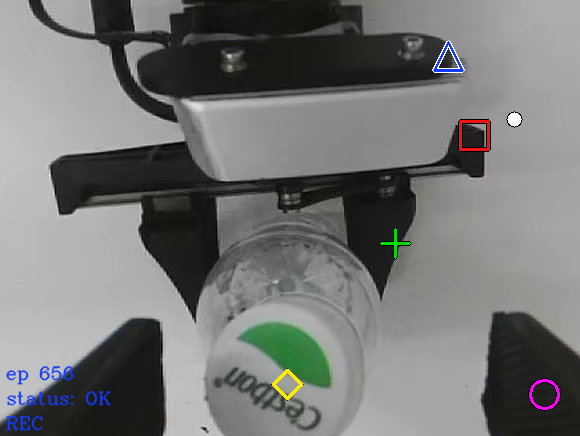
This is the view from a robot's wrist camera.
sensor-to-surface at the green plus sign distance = 26.0 cm
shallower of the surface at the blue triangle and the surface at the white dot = the surface at the blue triangle
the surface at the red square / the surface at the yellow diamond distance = 15.6 cm
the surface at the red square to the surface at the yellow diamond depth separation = 11.9 cm
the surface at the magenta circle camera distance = 9.2 cm
